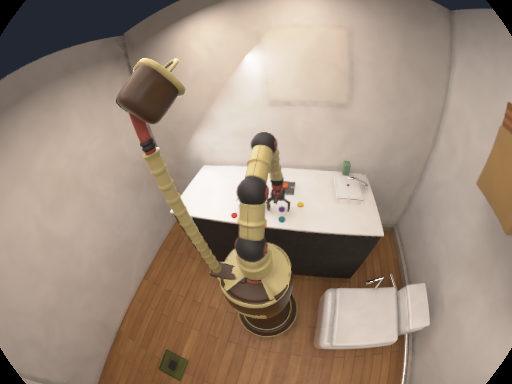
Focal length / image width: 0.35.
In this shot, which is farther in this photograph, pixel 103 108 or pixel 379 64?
pixel 103 108

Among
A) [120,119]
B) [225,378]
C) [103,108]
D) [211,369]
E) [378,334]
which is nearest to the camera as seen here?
[378,334]

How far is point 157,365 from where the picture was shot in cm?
100.9

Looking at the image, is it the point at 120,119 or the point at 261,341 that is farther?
the point at 120,119

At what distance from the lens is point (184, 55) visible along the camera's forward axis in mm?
1181

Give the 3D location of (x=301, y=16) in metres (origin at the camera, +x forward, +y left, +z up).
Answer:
(0.818, -0.322, 1.243)

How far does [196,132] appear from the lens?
1.73 metres

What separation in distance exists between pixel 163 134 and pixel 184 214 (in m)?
1.71

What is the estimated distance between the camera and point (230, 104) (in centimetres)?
144.8

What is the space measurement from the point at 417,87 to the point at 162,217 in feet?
10.36

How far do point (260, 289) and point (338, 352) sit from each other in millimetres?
1269

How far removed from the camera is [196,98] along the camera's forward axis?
1.46 metres

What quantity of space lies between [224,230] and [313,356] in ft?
4.66

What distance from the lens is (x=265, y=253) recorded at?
27.12 inches

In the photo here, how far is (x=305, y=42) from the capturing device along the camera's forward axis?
0.95 m

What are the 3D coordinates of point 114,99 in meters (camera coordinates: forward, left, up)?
(1.266, 1.439, 0.941)

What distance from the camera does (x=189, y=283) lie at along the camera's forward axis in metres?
1.77

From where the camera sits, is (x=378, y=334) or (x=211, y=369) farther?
(x=211, y=369)

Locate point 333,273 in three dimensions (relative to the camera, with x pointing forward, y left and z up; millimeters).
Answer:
(1540, -762, -801)

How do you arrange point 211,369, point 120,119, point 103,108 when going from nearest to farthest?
point 211,369 < point 103,108 < point 120,119

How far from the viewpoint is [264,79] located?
4.056ft

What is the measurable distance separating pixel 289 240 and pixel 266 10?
1751 millimetres

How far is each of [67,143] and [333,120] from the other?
7.465 feet
